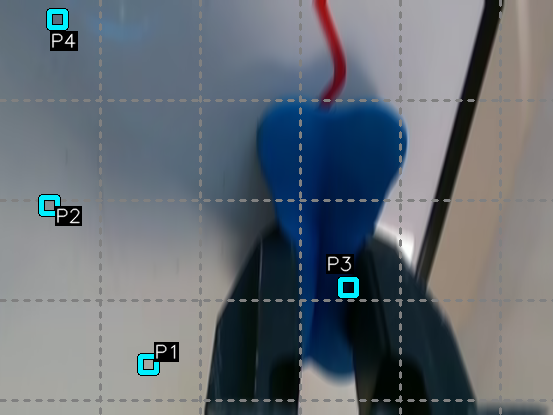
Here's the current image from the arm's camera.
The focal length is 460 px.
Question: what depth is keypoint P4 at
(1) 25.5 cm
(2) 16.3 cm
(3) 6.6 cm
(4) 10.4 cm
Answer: 4

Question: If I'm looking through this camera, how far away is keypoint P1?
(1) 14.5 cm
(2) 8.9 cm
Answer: 1

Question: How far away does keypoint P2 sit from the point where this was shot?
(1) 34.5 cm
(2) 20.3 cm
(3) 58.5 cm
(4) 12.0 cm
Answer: 4

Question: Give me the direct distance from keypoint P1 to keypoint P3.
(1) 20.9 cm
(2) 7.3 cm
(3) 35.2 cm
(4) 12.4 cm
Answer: 2

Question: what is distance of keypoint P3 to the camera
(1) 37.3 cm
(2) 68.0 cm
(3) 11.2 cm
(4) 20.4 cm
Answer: 3

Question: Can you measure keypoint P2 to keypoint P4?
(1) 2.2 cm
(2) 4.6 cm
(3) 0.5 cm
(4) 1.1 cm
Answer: 2

